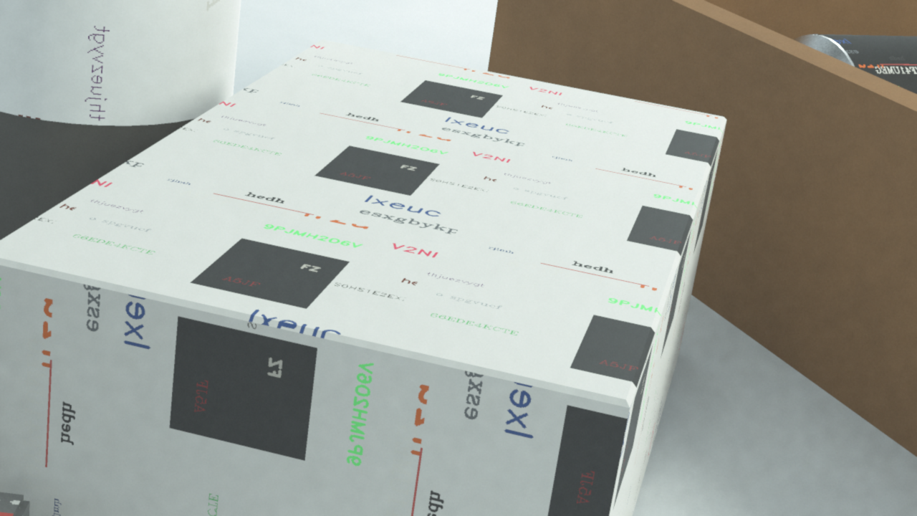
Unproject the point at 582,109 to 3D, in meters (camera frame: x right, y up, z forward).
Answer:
(0.029, 0.035, 0.371)

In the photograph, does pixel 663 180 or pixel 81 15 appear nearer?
pixel 663 180

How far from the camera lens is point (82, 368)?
0.247m

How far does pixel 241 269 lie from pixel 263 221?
0.90 inches

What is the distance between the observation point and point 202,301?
240 millimetres

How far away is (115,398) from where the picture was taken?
247 millimetres

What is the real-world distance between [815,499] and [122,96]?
18.7cm

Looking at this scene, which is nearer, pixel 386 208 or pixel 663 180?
pixel 386 208

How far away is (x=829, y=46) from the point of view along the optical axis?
0.518 meters

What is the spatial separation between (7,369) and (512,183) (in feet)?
0.353

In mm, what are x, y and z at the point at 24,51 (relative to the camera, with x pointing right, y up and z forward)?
(-103, 49, 379)

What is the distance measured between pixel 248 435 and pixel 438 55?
17.01 inches

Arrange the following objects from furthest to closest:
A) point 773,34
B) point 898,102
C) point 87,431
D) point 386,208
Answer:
point 773,34 > point 898,102 > point 386,208 > point 87,431

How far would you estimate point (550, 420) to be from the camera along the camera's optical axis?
0.231 m

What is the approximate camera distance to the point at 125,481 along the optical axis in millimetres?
252

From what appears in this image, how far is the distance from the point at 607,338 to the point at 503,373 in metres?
0.024

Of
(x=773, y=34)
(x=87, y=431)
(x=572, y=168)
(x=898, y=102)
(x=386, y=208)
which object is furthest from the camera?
(x=773, y=34)

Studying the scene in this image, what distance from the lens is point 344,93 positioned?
35.7 centimetres

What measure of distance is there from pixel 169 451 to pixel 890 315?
19.3 centimetres

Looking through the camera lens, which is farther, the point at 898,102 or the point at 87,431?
the point at 898,102

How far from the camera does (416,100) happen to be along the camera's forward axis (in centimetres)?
35.9

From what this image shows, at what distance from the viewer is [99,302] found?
0.795 feet

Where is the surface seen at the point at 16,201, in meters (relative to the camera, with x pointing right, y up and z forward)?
(-0.109, 0.014, 0.393)
